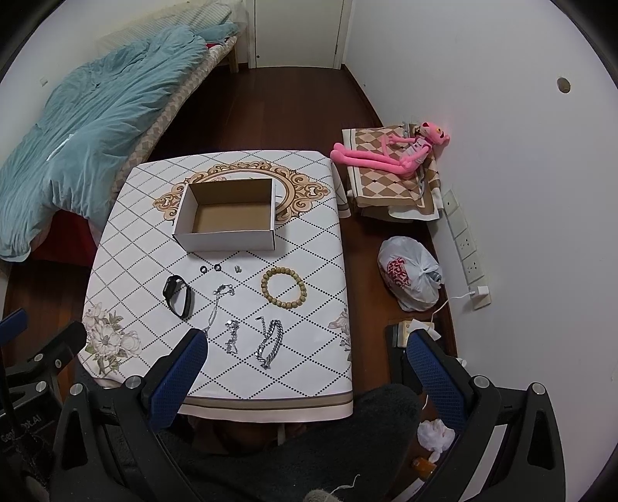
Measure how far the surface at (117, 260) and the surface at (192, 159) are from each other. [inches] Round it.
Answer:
They're about 13 in apart.
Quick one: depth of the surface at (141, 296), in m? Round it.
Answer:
About 0.38 m.
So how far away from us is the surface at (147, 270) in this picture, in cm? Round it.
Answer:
About 40 cm.
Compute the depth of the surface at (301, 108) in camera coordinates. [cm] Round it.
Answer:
It's roughly 143 cm from the lens.
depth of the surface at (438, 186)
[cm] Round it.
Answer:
81 cm from the camera.
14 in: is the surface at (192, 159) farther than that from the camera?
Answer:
yes
